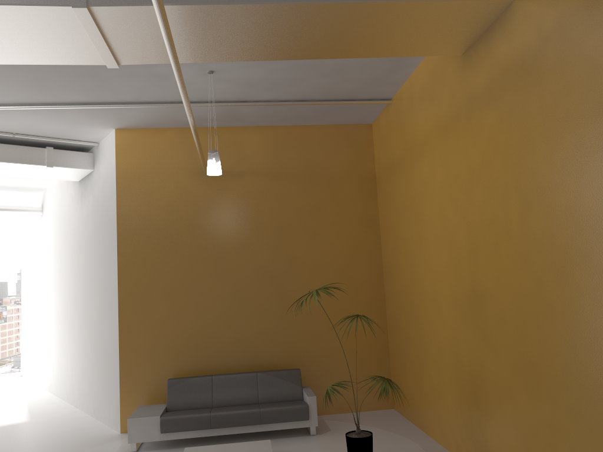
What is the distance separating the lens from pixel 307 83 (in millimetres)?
6663

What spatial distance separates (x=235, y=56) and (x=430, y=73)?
7.84 feet

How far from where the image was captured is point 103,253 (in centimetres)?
833

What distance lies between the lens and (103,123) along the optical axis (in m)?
7.71

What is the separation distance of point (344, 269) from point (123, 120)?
13.1 ft

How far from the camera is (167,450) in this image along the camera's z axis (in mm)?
6535

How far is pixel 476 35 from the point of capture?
4.69m

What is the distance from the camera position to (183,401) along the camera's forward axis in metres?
7.16

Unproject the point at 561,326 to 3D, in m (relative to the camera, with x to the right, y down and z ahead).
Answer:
(1.85, 0.71, 3.72)

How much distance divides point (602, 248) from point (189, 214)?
5934mm

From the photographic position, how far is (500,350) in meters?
4.61

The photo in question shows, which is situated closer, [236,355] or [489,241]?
[489,241]

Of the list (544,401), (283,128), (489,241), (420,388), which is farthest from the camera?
(283,128)

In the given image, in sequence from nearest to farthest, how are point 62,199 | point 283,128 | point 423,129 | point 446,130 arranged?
point 446,130
point 423,129
point 283,128
point 62,199

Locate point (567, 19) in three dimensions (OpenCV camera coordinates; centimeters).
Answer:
(178, -139, 350)

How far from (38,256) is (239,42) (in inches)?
399

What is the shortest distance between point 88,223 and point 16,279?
660 centimetres

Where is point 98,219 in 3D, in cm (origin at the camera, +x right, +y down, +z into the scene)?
(-333, -10, 858)

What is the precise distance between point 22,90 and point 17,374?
10125mm

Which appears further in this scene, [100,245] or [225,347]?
[100,245]

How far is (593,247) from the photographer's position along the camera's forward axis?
3.35 meters

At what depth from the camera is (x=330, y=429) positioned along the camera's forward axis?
7063 millimetres

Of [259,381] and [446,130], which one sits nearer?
[446,130]
